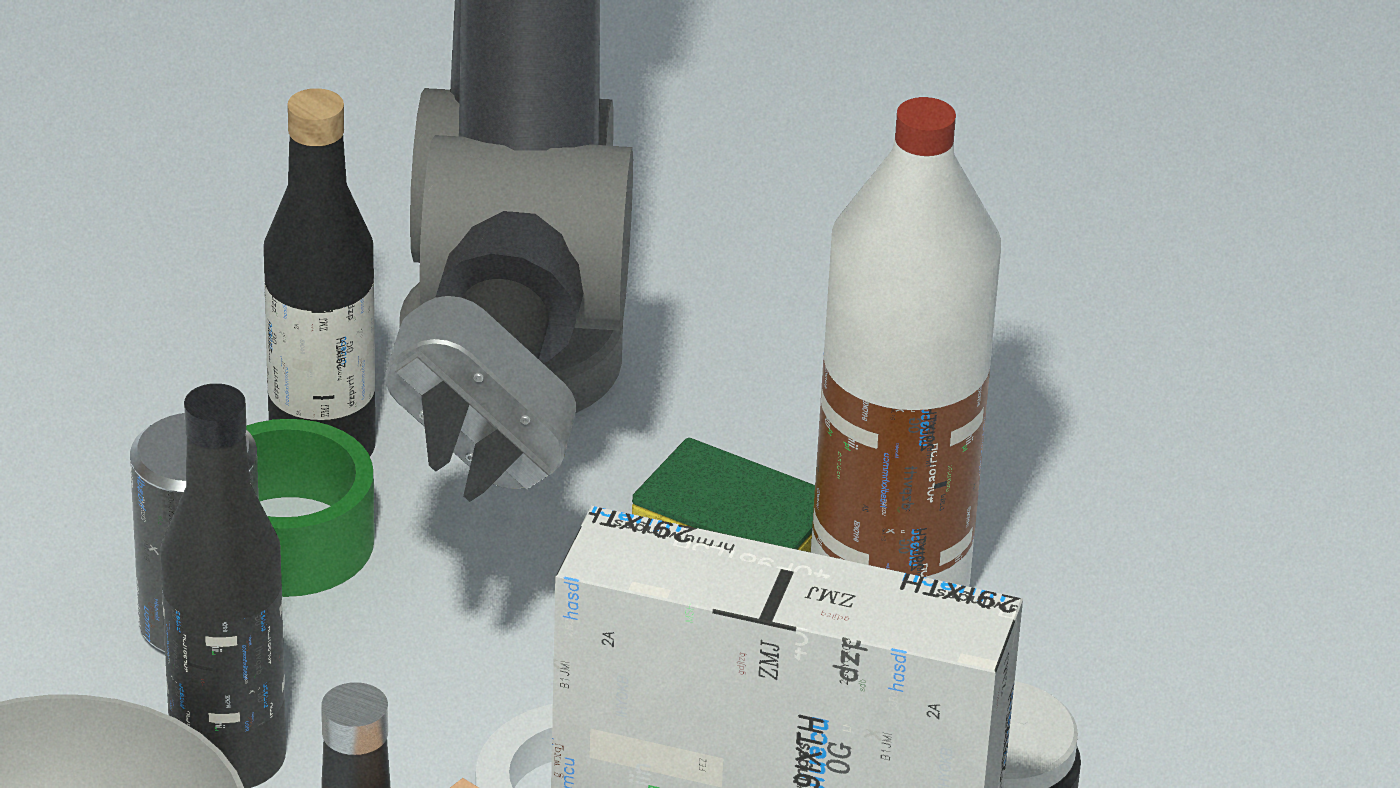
[INFO] sensor-to-sponge @ (728, 497) distance (metres): 2.5
[INFO] range to the bottle @ (320, 282) (metres): 2.5
[INFO] pixel (692, 578) distance from lens (metres): 2.0
[INFO] the bottle @ (320, 282) to pixel (1079, 532) dist (metres): 0.4
[INFO] depth reading for pixel (1016, 693) (metres): 2.2
[INFO] camera depth of pixel (200, 746) (metres): 2.3
